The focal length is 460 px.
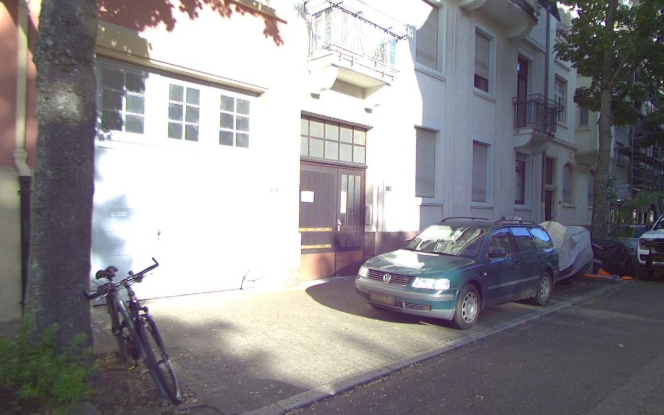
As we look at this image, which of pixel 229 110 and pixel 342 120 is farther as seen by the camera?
pixel 342 120

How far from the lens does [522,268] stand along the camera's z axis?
7.39m

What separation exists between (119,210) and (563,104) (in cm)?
1575

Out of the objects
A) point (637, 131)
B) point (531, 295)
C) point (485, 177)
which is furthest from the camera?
point (637, 131)

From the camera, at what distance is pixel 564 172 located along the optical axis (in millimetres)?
19473

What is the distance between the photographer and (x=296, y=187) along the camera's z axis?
8.95 metres

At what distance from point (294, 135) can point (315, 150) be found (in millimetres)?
888

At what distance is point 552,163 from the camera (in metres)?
19.1

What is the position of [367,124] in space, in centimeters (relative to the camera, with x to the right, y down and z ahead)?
(82, -187, 1074)

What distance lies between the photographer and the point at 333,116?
32.3 ft

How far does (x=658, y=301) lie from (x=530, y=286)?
118 inches

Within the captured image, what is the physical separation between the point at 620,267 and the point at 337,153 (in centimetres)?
847

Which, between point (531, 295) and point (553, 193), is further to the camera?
point (553, 193)

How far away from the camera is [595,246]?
10.8 m

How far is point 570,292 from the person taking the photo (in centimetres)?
931

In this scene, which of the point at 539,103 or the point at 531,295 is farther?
the point at 539,103

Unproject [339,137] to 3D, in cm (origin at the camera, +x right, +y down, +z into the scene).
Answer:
(16, -151, 1023)

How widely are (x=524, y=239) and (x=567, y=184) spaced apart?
13943 millimetres

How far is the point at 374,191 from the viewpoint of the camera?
35.2 feet

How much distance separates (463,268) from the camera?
6.22 meters

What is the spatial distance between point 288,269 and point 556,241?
5129 millimetres

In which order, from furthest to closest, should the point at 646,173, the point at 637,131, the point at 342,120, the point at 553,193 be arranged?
1. the point at 646,173
2. the point at 637,131
3. the point at 553,193
4. the point at 342,120

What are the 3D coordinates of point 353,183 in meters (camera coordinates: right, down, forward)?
(0.49, -0.54, 10.65)
